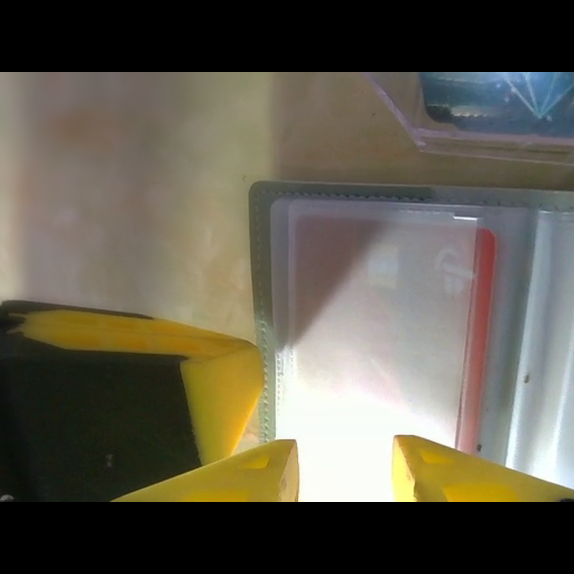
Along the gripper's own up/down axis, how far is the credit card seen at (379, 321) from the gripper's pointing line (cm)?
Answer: 1.4 up
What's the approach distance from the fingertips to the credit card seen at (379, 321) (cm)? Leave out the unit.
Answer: 3.5
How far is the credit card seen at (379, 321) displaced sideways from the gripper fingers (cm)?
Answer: 1.0 right
